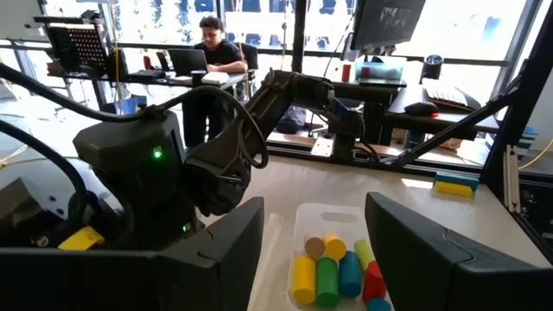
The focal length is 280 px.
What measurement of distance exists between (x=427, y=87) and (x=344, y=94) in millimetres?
429

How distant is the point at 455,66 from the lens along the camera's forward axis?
321.9cm

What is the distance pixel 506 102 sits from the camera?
0.607 metres

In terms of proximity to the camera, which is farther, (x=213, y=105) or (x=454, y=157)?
(x=213, y=105)

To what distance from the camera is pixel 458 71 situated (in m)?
3.237

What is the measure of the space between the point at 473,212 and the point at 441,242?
64.0 cm

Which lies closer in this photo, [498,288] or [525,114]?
[498,288]

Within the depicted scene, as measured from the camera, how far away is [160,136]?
8.76 inches

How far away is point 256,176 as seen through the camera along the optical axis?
2.255ft

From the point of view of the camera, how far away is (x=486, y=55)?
10.173 feet

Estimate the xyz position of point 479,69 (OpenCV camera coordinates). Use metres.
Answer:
(2.302, -1.021, 3.172)

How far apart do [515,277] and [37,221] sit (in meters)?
0.240

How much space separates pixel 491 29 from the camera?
2.985 meters

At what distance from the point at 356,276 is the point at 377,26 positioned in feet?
3.157

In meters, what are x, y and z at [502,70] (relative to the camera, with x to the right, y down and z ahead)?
(2.504, -0.990, 3.103)

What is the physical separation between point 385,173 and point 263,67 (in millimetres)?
2978

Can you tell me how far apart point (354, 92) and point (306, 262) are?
75.5cm

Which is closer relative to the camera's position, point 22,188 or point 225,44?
point 22,188

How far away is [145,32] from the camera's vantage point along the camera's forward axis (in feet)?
10.812

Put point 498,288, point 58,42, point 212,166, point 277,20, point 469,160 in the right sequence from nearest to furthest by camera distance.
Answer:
point 498,288
point 212,166
point 469,160
point 58,42
point 277,20

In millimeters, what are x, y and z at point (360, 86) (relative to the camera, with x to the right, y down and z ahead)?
(292, -257, 1000)

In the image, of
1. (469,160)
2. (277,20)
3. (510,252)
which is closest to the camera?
(510,252)

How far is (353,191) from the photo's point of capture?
2.101 feet
